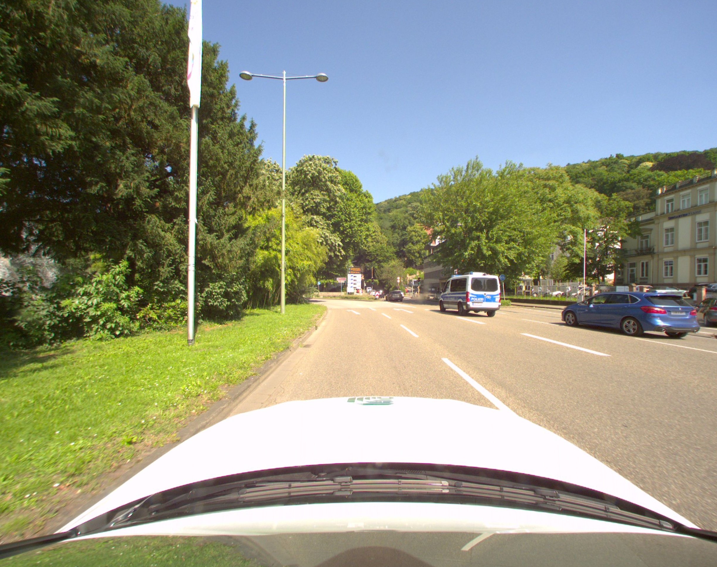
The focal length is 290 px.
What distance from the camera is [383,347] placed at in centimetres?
735

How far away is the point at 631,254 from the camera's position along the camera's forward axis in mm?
43849

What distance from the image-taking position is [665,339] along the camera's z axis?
8.88 meters

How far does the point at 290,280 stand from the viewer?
68.8 feet

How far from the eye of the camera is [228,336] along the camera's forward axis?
7944mm

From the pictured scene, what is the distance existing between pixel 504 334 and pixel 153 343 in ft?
32.6

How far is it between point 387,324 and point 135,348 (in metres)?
8.50

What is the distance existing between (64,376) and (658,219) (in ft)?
188

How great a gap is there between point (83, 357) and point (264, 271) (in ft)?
36.4

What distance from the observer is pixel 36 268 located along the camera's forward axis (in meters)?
7.24

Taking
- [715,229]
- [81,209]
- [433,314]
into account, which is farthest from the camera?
[715,229]

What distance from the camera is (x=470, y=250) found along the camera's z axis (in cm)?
2658

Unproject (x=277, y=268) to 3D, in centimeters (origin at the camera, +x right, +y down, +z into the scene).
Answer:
(-507, -94, 1813)

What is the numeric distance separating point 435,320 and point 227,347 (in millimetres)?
9524

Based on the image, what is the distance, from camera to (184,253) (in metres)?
9.09

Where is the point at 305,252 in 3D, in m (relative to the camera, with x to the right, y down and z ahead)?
(-4.27, -2.42, 23.21)

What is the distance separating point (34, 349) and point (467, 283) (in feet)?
53.6

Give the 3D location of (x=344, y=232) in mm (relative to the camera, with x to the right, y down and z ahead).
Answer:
(-2967, -10404, 59966)

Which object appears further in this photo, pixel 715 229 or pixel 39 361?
pixel 715 229

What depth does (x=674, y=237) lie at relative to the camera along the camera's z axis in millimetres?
36571

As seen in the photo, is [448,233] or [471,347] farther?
[448,233]

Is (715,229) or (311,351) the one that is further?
(715,229)

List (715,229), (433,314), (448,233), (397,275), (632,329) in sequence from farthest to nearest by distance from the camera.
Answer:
(397,275) → (715,229) → (448,233) → (433,314) → (632,329)
